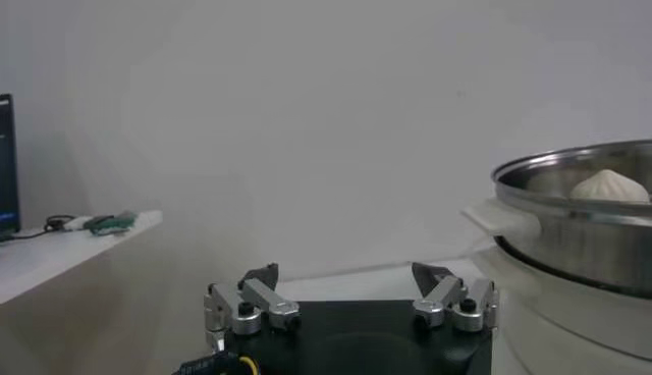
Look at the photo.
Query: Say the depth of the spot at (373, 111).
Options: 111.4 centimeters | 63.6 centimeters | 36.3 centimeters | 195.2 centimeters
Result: 63.6 centimeters
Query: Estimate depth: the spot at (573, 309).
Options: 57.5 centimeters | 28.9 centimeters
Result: 28.9 centimeters
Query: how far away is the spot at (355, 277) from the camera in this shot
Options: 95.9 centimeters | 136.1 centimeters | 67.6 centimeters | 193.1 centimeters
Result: 67.6 centimeters
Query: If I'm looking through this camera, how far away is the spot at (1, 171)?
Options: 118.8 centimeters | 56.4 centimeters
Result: 56.4 centimeters
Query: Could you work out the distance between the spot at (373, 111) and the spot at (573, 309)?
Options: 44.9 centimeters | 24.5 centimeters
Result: 44.9 centimeters
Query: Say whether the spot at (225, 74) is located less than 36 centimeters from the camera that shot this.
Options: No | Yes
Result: No
